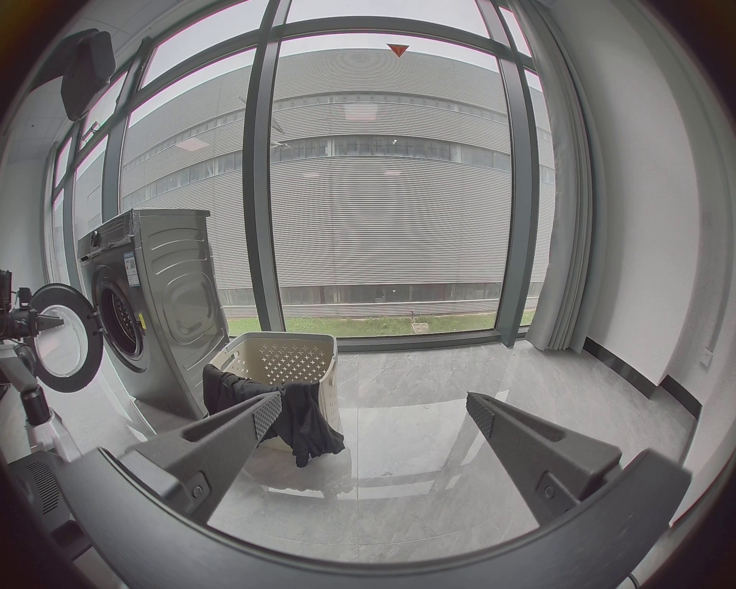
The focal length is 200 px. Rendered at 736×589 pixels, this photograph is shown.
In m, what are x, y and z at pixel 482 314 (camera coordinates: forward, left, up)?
(1.225, -0.768, -0.133)

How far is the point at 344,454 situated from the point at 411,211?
1124mm

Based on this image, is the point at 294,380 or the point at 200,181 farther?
the point at 200,181

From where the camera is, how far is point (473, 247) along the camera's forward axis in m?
1.083

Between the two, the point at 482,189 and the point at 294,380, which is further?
the point at 482,189

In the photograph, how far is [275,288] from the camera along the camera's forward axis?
1.087 metres

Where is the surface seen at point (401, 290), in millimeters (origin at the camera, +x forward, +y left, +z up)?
(1145, -193, 23)

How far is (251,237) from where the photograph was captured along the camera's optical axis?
860 mm

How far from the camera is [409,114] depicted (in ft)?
2.686

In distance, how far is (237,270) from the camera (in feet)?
3.432

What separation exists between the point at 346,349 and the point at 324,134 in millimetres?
1197

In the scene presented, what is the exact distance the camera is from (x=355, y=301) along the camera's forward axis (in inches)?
45.37

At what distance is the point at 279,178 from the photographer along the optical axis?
0.913m

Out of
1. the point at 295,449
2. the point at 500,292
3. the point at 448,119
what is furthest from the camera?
the point at 500,292

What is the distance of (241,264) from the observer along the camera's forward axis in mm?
1034

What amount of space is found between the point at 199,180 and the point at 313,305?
1048 millimetres

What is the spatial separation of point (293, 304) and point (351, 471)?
0.898m

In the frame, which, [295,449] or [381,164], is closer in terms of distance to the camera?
[295,449]

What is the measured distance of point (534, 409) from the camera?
0.641 meters

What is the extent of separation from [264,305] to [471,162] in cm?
138.2

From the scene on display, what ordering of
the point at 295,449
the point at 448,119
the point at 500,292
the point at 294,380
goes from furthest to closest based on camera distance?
1. the point at 500,292
2. the point at 448,119
3. the point at 294,380
4. the point at 295,449

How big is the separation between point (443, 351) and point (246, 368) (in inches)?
40.91

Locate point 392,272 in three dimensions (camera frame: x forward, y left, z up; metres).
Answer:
(1.110, -0.137, 0.121)
